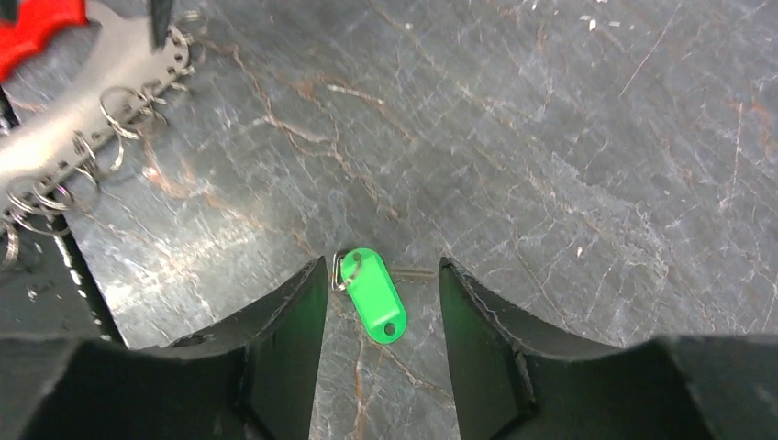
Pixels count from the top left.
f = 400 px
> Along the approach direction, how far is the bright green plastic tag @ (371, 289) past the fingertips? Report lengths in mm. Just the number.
17
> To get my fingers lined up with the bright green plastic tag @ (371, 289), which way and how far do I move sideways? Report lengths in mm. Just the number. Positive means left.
6
